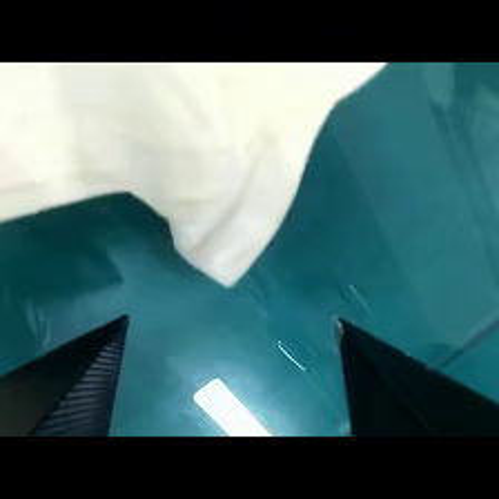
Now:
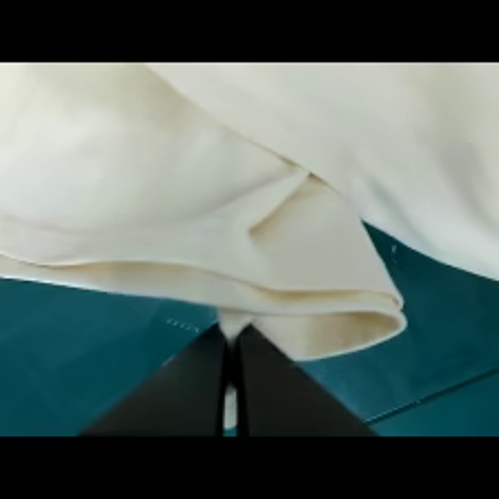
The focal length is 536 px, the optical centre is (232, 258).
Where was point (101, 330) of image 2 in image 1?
out of view
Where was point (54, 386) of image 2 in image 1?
out of view
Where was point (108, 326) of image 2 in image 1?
out of view
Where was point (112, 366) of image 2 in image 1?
out of view
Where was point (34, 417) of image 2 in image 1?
out of view
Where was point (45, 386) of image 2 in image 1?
out of view
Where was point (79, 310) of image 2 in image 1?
out of view
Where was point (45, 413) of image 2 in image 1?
out of view
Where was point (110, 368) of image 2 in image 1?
out of view
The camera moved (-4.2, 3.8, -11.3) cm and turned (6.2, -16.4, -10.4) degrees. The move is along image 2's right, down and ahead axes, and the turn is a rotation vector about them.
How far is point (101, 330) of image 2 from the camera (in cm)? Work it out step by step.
In image 1: out of view, so can't triangulate
Depth ≈ 30.4 cm
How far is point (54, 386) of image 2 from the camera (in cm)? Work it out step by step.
In image 1: out of view, so can't triangulate
Depth ≈ 31.3 cm
